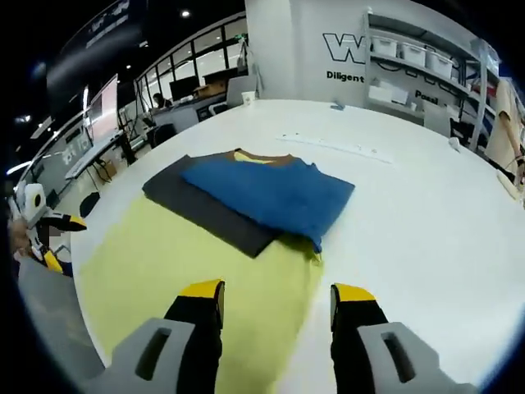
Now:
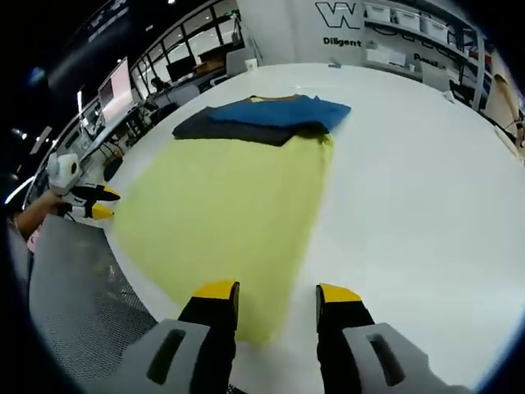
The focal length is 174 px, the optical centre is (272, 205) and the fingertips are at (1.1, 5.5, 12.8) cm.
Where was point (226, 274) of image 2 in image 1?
out of view
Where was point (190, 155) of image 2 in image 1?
[157, 226]
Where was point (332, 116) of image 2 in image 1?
[329, 209]
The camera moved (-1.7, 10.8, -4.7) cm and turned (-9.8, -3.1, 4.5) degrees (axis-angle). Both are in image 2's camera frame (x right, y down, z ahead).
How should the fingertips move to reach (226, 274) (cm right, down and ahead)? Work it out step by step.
Same point in image 1: out of view, so can't triangulate
Depth: about 14.3 cm
Right of the camera: about -4.1 cm
Down from the camera: about 6.2 cm
From the fingertips = (right, down, depth) - fingertips = (-4.1, 6.2, 14.3) - (1.1, 5.5, 12.8) = (-5.2, 0.7, 1.5) cm
Between the fingers? no
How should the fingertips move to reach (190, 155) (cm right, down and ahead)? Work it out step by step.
Same point in image 1: (157, 226)
Lens distortion: too large to triangulate
Depth: about 28.0 cm
Right of the camera: about -14.7 cm
Down from the camera: about -9.0 cm
From the fingertips = (right, down, depth) - fingertips = (-14.7, -9.0, 28.0) - (1.1, 5.5, 12.8) = (-15.8, -14.5, 15.2) cm
Between the fingers? no
